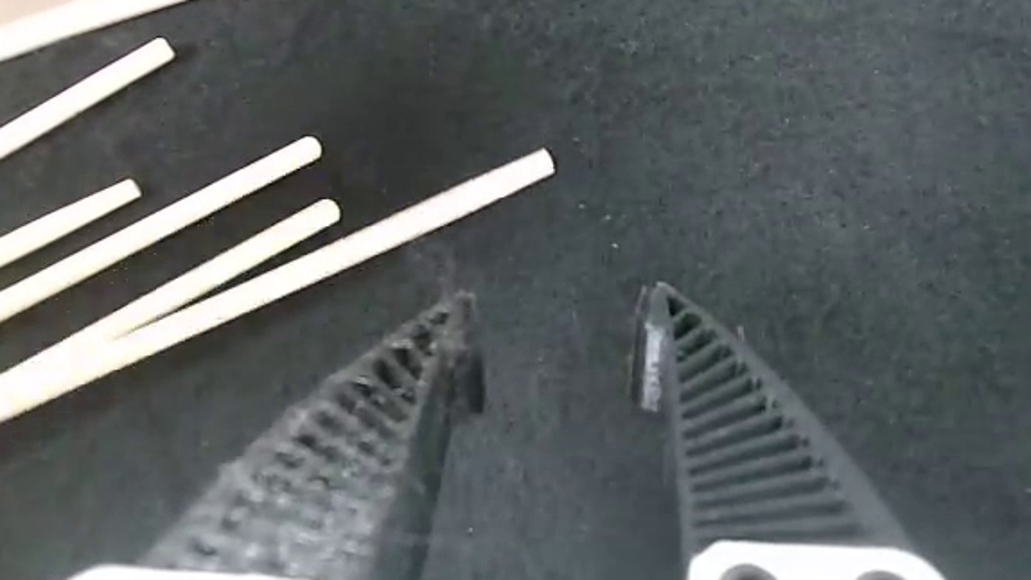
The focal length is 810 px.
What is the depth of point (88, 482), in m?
0.170
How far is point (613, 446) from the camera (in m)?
0.168
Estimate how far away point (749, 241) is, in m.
0.182
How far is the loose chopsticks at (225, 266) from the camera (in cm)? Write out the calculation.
Physical size ≈ 6.0 cm
Endpoints: (90, 339), (337, 206)
Apparent size = √((337 − 90)² + (339 − 206)²) = 281 px
Depth = focal length × physical size / apparent size = 810 × 6.0 / 281 = 17.3 cm
